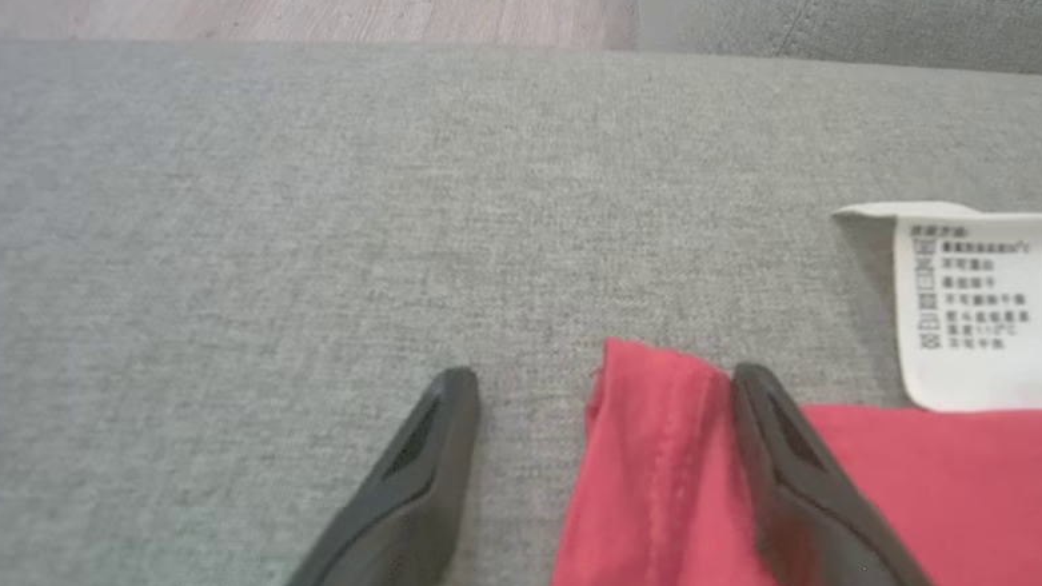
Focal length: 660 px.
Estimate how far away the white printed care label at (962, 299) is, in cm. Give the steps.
Real size ≈ 3.8 cm
Opposite edges: (943, 206), (985, 408)
Size in the image = √((985 - 943)² + (408 - 206)²) = 206 px
Depth = focal length · real size / size in the image = 660 · 3.8 / 206 = 12.2 cm
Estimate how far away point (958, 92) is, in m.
0.169
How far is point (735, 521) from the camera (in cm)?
9.1
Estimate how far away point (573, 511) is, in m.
0.088
